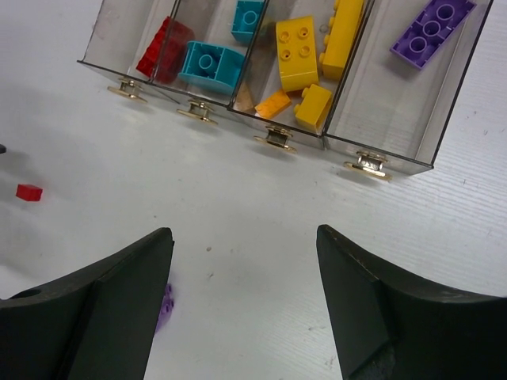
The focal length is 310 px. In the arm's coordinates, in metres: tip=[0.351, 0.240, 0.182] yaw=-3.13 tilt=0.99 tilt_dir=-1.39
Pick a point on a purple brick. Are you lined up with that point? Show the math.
Purple brick: pixel (432, 28)
Where the gripper would land if lowered straight down: (291, 226)
Gap right in the image ≈ 0.125 m
Gap up in the image ≈ 0.163 m
Image right, in the arm's axes = (cos(yaw), sin(yaw)) = (cos(-3.13), sin(-3.13)) = (-1.000, -0.012)
Image up, in the arm's axes = (-sin(yaw), cos(yaw)) = (0.012, -1.000)
Move = gap right · image right + gap up · image up = 0.125 · (-1.000, -0.012) + 0.163 · (0.012, -1.000) = (-0.123, -0.165) m
Target = tip + move = (0.351, 0.240) + (-0.123, -0.165) = (0.228, 0.075) m
Distance to move = √((-0.123)² + (-0.165)²) = 0.206 m
Lined up (within 0.02 m)? 0.206 ≥ 0.02, so no
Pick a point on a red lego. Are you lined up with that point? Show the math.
Red lego: pixel (28, 193)
Where the gripper would land if lowered straight down: (291, 226)
Gap right in the image ≈ -0.306 m
Gap up in the image ≈ 0.042 m
Image right, in the arm's axes = (cos(yaw), sin(yaw)) = (cos(-3.13), sin(-3.13)) = (-1.000, -0.012)
Image up, in the arm's axes = (-sin(yaw), cos(yaw)) = (0.012, -1.000)
Move = gap right · image right + gap up · image up = -0.306 · (-1.000, -0.012) + 0.042 · (0.012, -1.000) = (0.307, -0.038) m
Target = tip + move = (0.351, 0.240) + (0.307, -0.038) = (0.658, 0.202) m
Distance to move = √(0.307² + (-0.038)²) = 0.309 m
Lined up (within 0.02 m)? 0.309 ≥ 0.02, so no
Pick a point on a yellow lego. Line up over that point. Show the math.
Yellow lego: pixel (295, 33)
Where the gripper would land if lowered straight down: (291, 226)
Gap right in the image ≈ 0.015 m
Gap up in the image ≈ 0.163 m
Image right, in the arm's axes = (cos(yaw), sin(yaw)) = (cos(-3.13), sin(-3.13)) = (-1.000, -0.012)
Image up, in the arm's axes = (-sin(yaw), cos(yaw)) = (0.012, -1.000)
Move = gap right · image right + gap up · image up = 0.015 · (-1.000, -0.012) + 0.163 · (0.012, -1.000) = (-0.013, -0.163) m
Target = tip + move = (0.351, 0.240) + (-0.013, -0.163) = (0.338, 0.077) m
Distance to move = √((-0.013)² + (-0.163)²) = 0.164 m
Lined up before the move (within 0.02 m)? 0.164 ≥ 0.02, so no
